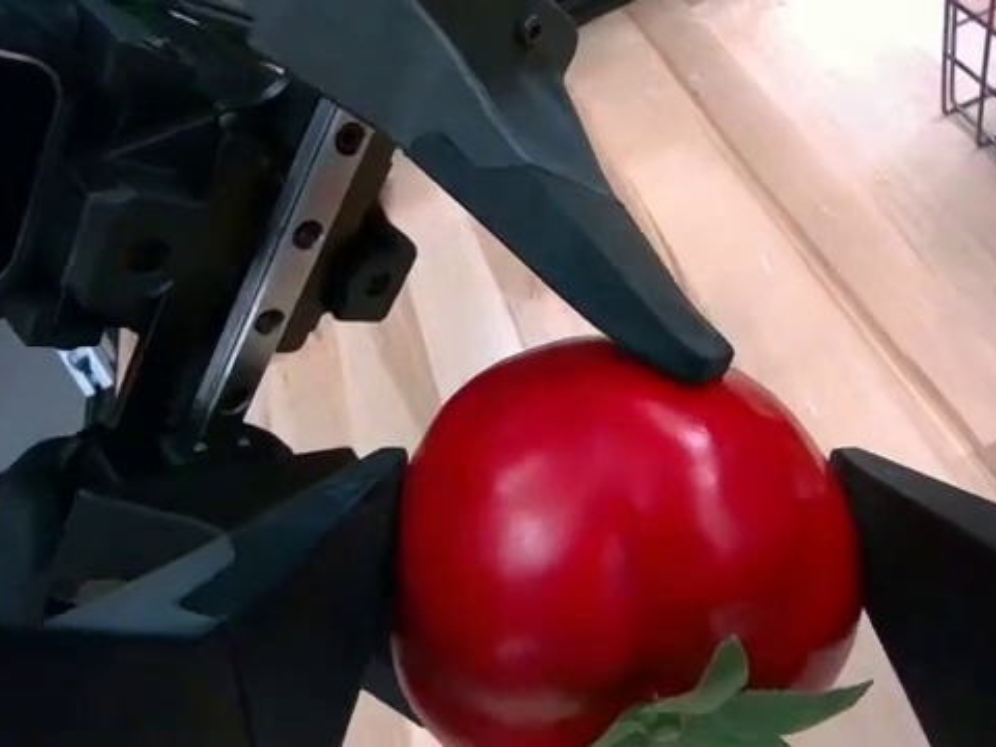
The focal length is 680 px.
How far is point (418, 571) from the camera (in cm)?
8.5
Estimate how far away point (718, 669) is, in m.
0.075
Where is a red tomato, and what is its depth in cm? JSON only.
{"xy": [627, 519], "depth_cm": 7.7}
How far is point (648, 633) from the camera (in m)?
0.077
